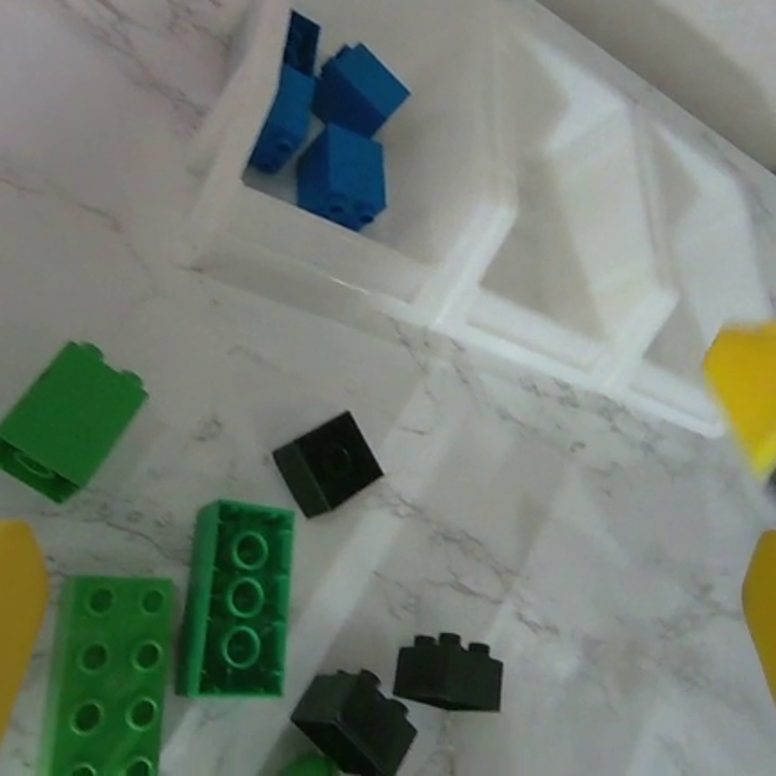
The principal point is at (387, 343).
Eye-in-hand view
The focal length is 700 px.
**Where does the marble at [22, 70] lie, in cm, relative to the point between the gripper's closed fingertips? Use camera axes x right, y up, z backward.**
(-15.2, 14.3, -19.2)

